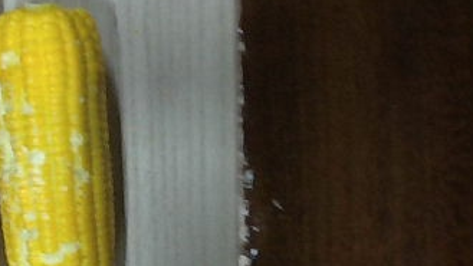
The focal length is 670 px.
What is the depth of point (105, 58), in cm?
31.2
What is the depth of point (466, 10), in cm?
22.2
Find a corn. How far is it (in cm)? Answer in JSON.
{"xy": [43, 59], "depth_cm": 26.6}
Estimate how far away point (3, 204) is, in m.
0.281
